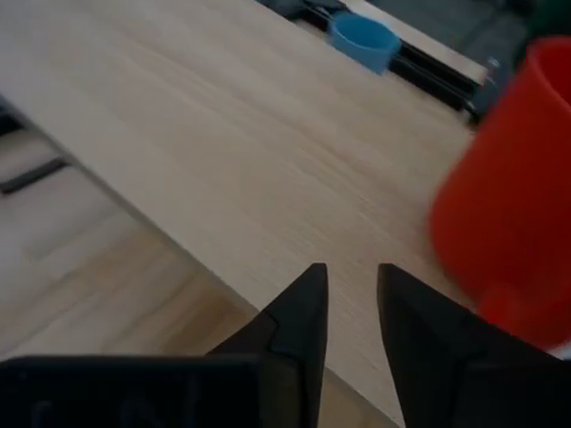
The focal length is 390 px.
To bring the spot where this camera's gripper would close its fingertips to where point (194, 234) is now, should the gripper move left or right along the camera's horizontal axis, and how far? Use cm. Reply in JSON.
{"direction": "left", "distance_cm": 5.8}

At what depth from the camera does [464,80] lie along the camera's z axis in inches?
22.18

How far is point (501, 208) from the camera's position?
0.14 meters

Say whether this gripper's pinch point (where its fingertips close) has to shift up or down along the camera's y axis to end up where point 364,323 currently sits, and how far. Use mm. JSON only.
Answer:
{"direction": "down", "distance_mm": 25}

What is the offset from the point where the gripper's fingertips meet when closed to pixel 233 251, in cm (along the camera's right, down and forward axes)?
(-4.1, -0.4, 5.7)

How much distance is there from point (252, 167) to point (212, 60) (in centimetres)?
9.2

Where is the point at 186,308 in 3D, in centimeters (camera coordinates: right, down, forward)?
(-7.3, 7.0, 29.2)

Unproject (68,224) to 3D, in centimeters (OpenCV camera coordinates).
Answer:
(-17.2, 0.8, 32.1)

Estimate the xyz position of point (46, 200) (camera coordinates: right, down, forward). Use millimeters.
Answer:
(-194, -11, 331)

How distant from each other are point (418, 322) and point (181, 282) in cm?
25.9

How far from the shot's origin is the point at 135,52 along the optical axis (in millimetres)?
234

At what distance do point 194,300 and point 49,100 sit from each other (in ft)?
0.54

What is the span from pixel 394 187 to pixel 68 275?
24.2 centimetres

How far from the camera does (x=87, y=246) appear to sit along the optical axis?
0.31 metres

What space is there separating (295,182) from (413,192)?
0.07 meters

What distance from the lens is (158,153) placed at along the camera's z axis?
7.48 inches

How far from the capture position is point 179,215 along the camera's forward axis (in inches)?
6.73

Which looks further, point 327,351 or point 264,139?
point 264,139

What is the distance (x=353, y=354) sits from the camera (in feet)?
0.48

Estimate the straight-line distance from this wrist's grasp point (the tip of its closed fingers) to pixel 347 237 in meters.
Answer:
0.08

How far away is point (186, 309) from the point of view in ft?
0.96

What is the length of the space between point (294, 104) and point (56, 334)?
21.7cm

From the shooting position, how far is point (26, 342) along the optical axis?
0.26 meters

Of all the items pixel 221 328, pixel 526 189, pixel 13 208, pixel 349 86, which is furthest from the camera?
pixel 13 208

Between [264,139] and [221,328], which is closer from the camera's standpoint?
[264,139]

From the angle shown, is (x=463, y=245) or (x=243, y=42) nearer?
(x=463, y=245)

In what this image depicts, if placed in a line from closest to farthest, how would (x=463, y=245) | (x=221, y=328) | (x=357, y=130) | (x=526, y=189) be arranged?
1. (x=526, y=189)
2. (x=463, y=245)
3. (x=357, y=130)
4. (x=221, y=328)
